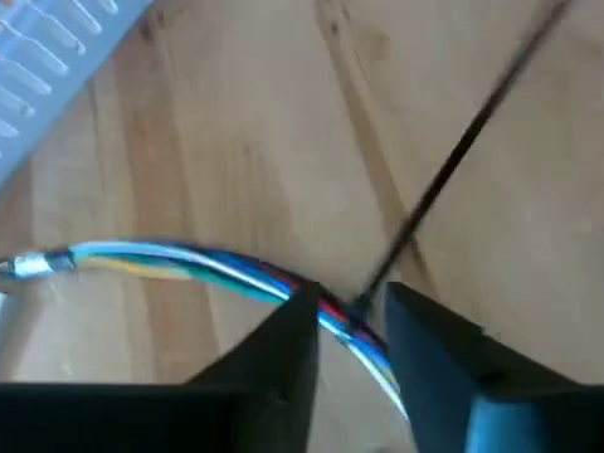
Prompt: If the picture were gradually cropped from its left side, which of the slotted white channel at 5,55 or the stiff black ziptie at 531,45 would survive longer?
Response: the stiff black ziptie

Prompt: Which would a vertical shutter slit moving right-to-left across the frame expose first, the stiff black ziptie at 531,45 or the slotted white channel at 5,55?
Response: the stiff black ziptie

